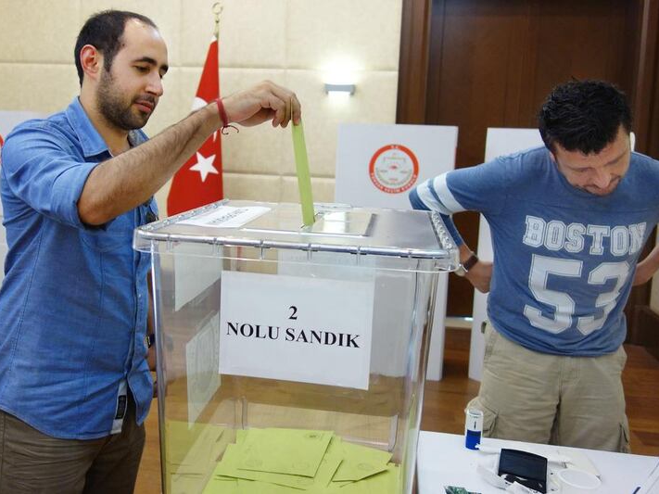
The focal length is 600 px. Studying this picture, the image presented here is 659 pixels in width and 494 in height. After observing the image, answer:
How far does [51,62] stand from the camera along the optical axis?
13.3ft

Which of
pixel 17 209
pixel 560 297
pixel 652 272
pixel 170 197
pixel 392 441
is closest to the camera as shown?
pixel 392 441

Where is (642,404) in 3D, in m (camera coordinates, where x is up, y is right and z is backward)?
(-0.76, 1.52, -2.88)

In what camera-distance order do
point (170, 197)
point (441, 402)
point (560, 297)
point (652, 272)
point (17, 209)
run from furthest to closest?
point (170, 197) > point (441, 402) > point (652, 272) > point (560, 297) > point (17, 209)

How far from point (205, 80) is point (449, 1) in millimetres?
1649

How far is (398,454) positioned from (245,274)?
237mm

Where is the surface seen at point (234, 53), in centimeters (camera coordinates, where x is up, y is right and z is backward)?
(126, -61, -387)

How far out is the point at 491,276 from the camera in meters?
1.50

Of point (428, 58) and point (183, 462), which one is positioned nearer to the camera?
point (183, 462)

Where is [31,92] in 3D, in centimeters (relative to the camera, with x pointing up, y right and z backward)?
(105, -203, -408)

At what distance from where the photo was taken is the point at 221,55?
3.89 metres

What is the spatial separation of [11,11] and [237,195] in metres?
1.95

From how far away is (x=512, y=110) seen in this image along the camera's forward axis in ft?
12.7

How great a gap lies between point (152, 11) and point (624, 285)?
3.54 meters

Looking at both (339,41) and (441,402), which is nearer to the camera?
(441,402)

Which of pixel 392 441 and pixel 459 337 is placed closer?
pixel 392 441

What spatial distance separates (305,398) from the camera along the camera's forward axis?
58 centimetres

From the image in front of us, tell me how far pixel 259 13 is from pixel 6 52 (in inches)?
69.9

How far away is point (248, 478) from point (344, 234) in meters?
0.25

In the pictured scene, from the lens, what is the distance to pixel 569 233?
4.16 feet

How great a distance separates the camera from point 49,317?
0.94m

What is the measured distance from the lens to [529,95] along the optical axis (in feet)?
12.5

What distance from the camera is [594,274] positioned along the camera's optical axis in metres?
1.26
